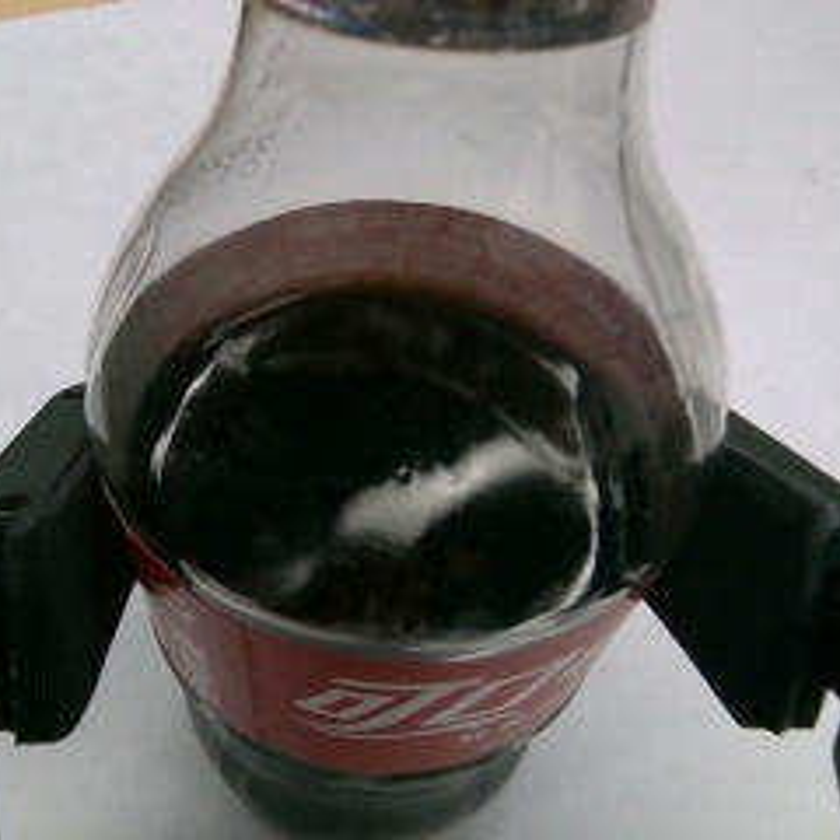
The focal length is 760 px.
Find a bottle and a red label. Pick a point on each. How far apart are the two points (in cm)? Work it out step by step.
Bottle: at (407, 397), depth ≈ 6.8 cm
Red label: at (379, 715), depth ≈ 7.7 cm
Offset in the image plane ≈ 3.2 cm
Depth offset = 7.7 - 6.8 = 0.9 cm
Total distance = sqrt(offset in the image plane^2 + depth offset^2) = sqrt(3.2^2 + 0.9^2) = 3.3 cm
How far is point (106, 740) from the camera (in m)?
0.151
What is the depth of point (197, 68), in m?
0.304
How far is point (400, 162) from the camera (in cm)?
6.4
